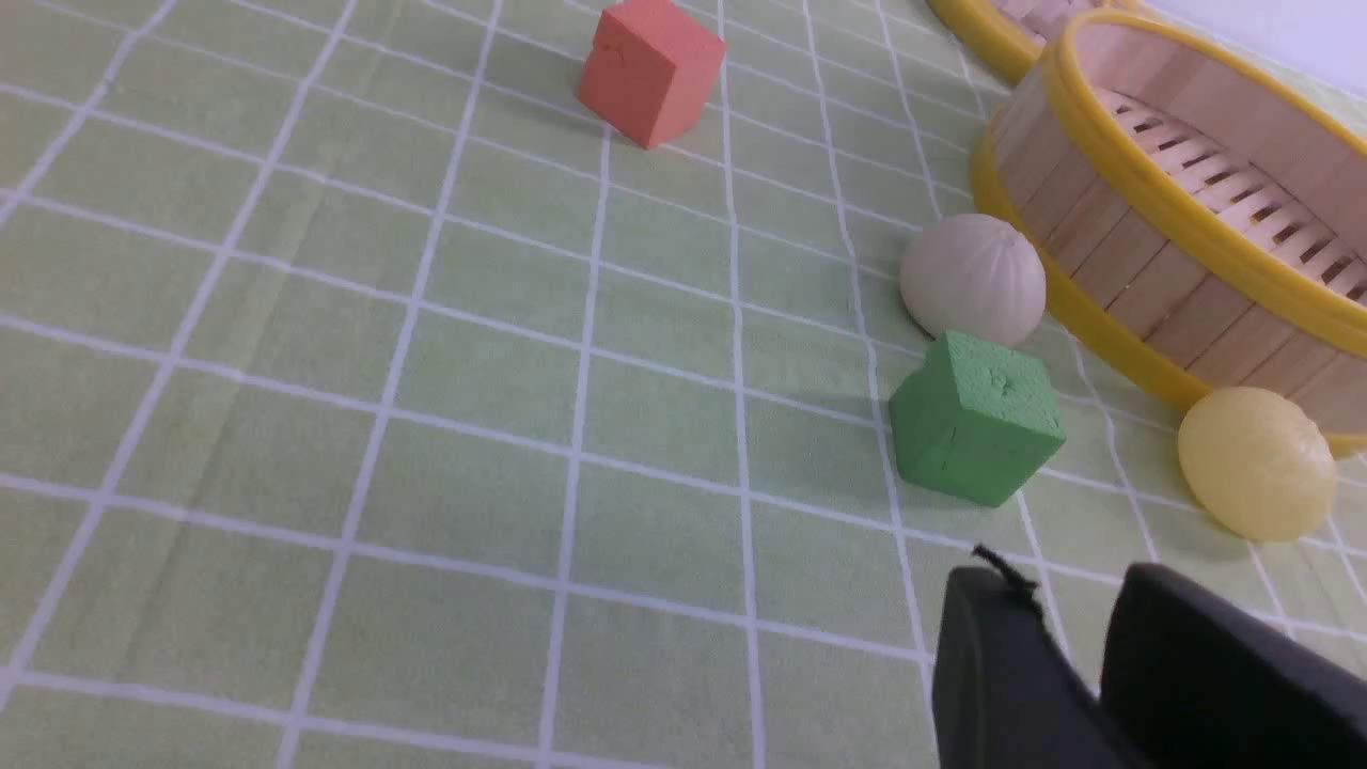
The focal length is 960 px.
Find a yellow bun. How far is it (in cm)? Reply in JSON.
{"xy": [1254, 460], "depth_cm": 31.1}
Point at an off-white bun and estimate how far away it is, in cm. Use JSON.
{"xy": [971, 277], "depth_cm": 33.0}
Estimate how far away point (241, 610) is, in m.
0.188
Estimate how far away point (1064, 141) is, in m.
0.370
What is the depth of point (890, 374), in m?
0.316
